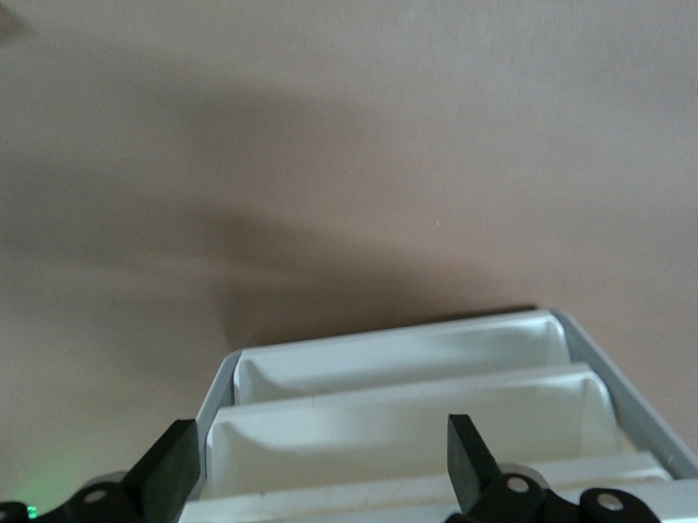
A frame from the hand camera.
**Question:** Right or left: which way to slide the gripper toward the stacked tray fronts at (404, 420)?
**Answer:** Right.

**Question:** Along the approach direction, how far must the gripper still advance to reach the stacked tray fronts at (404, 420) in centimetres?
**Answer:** Approximately 11.3cm.

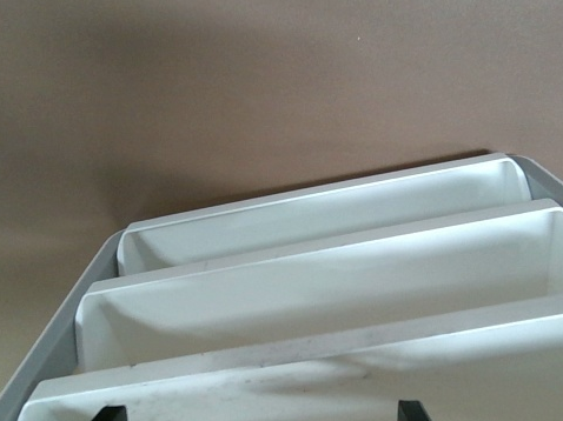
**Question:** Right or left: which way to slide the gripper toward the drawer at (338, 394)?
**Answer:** Right.

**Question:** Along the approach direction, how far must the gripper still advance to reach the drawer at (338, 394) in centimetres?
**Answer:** Approximately 1.7cm.

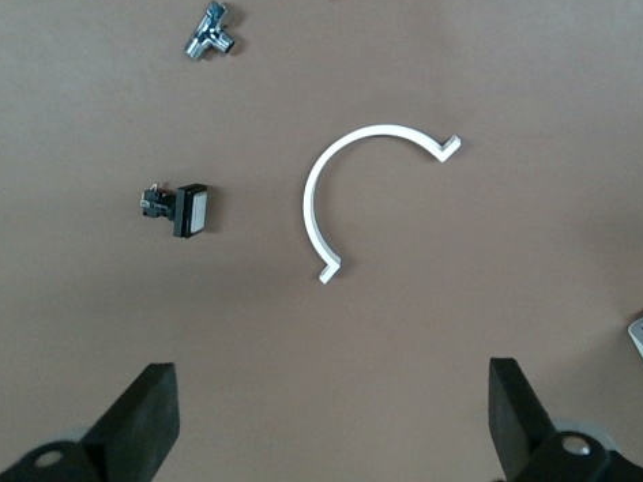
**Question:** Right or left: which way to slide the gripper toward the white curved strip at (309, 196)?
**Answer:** Left.

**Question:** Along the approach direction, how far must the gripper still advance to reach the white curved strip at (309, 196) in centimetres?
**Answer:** Approximately 35.8cm.

